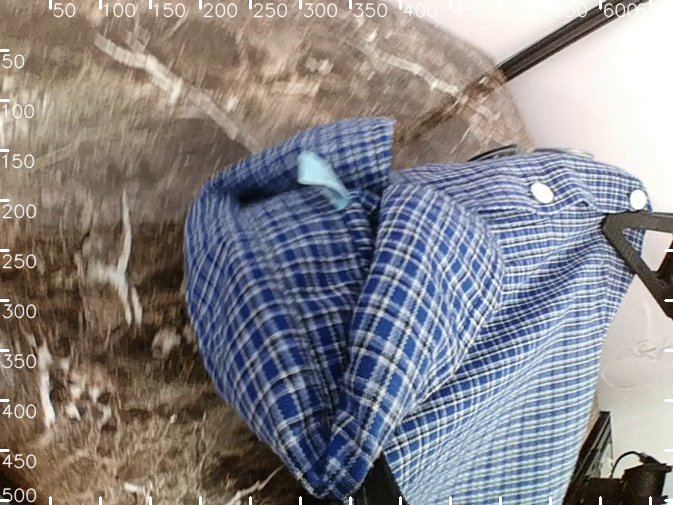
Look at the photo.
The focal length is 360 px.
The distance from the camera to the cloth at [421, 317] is ten centimetres.
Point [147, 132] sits nineteen centimetres from the camera.
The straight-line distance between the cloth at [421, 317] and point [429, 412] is three centimetres.
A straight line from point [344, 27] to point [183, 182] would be twenty-six centimetres long.
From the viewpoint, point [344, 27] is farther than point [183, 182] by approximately thirteen centimetres.
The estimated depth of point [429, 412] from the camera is eleven centimetres.
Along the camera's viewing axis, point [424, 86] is thirty-eight centimetres out.
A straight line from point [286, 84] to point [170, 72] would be nine centimetres long.
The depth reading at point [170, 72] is twenty-one centimetres.
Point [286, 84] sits twenty-six centimetres from the camera.
